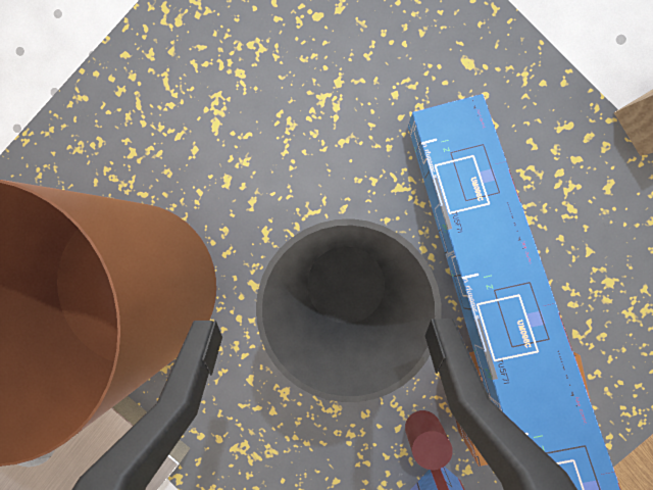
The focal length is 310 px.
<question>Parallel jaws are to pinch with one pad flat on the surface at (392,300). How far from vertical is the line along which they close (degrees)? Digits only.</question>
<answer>80</answer>
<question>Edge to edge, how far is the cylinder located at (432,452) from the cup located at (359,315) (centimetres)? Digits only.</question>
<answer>7.1</answer>
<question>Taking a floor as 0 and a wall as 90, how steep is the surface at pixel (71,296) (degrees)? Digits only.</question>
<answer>0</answer>
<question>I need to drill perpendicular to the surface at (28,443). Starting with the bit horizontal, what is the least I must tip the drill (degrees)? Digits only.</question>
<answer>0</answer>
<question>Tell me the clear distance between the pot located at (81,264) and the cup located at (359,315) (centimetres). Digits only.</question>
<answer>5.2</answer>
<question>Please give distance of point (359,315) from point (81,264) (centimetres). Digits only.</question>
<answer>21.4</answer>
